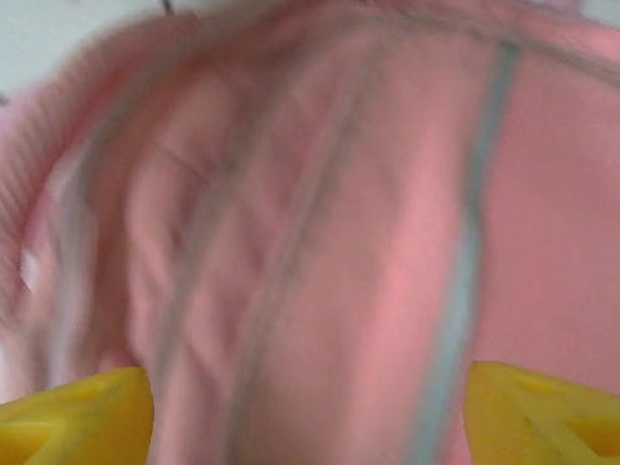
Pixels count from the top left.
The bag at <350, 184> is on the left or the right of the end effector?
Right, as far as I can tell.
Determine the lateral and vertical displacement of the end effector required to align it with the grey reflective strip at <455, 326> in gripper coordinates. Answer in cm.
Move 4.8 cm right and 3.2 cm down.
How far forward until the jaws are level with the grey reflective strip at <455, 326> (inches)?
Roughly 2.2 in ahead of the tips.
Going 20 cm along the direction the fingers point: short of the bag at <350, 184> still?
no
